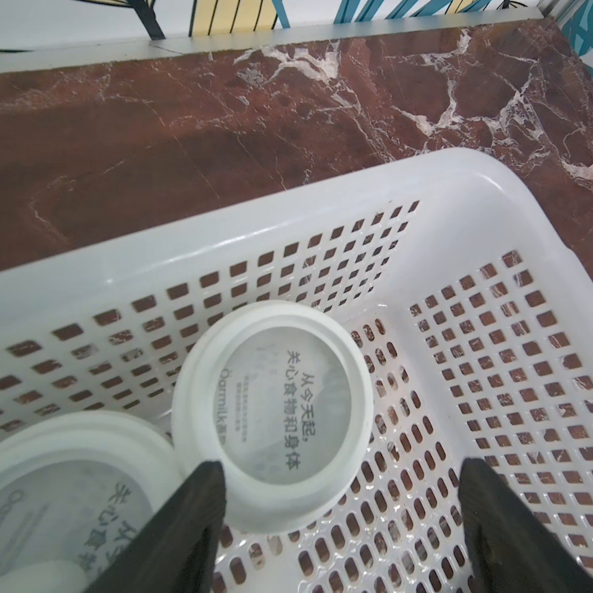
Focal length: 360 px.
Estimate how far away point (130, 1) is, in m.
0.247
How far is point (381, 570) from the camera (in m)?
0.188
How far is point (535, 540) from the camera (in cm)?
6.6
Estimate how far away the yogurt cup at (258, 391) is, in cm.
11.8
